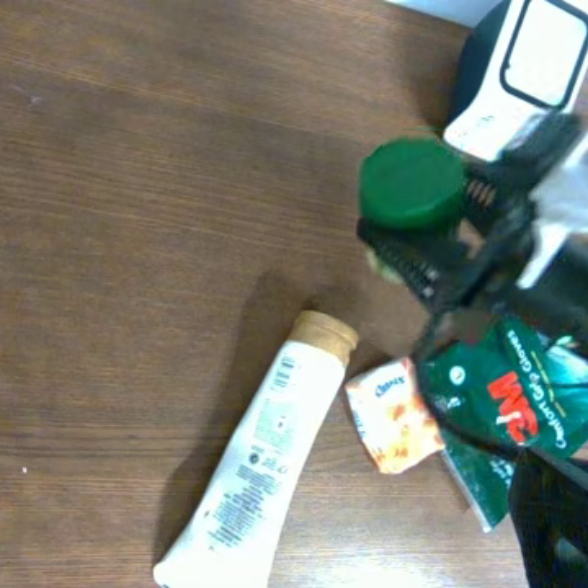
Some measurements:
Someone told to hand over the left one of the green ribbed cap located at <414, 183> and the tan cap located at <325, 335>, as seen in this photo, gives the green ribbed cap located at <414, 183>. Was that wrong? Yes.
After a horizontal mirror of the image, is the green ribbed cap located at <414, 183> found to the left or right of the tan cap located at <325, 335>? Left.
